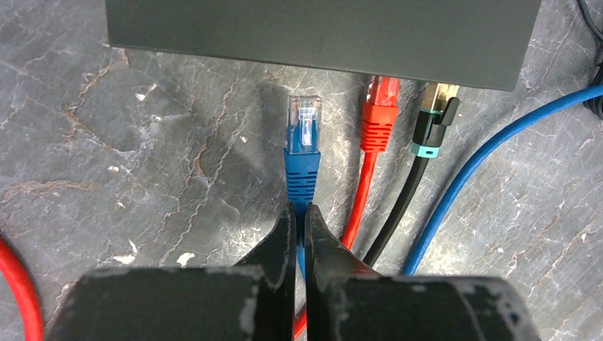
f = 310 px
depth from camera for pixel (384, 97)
Roughly 13.0 centimeters.
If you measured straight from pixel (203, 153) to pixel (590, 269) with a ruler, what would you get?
Roughly 30.7 centimeters.
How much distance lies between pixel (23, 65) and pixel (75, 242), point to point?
My estimate is 7.0 centimeters.
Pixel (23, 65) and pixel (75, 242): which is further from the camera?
The more distant is pixel (75, 242).
